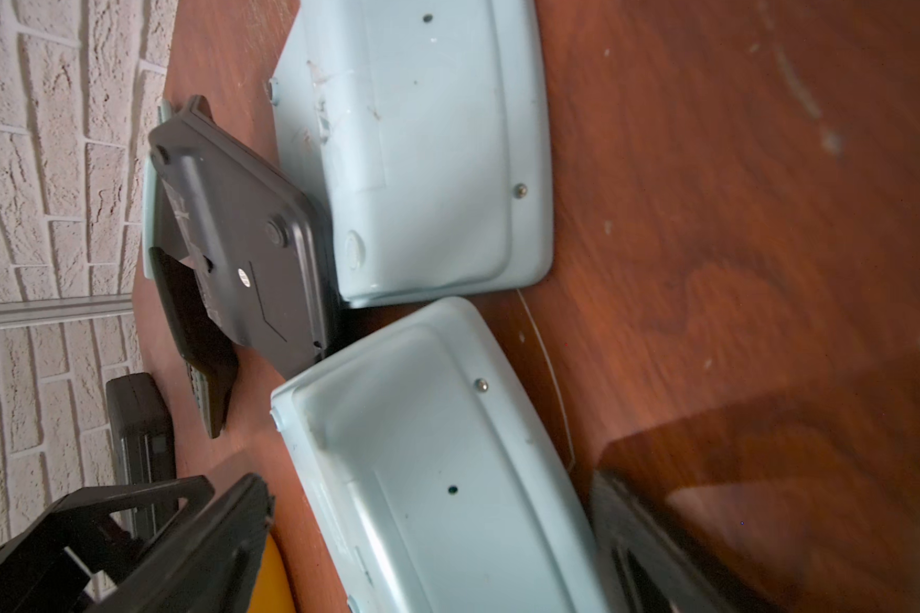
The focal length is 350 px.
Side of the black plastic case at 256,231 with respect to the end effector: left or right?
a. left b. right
a
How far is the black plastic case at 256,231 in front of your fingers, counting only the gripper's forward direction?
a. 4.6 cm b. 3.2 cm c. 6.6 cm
c
